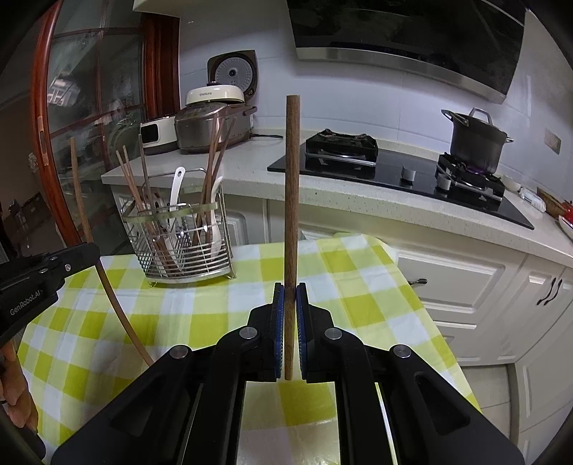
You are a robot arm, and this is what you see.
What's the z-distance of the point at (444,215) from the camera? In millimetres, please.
364 millimetres
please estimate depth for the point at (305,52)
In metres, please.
0.647 metres
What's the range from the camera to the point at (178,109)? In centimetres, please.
101.7 centimetres
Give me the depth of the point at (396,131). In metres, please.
0.796 metres
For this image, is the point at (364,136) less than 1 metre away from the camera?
yes
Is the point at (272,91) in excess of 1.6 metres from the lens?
no
